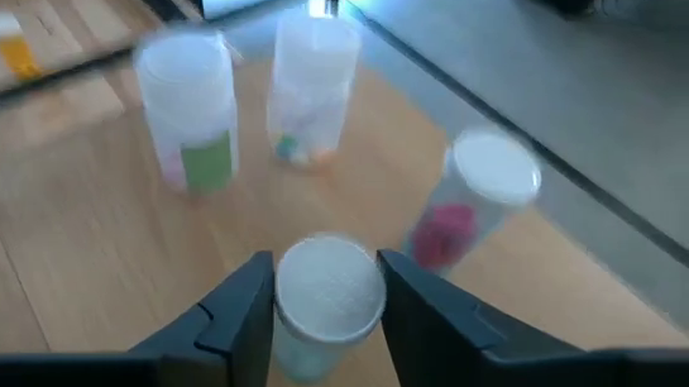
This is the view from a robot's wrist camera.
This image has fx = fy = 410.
To grasp the white cap @ (496, 165), the gripper must open about 0.027 meters.
As for the yellow bottle @ (1, 25) and the white cap @ (496, 165), the farther away is the yellow bottle.
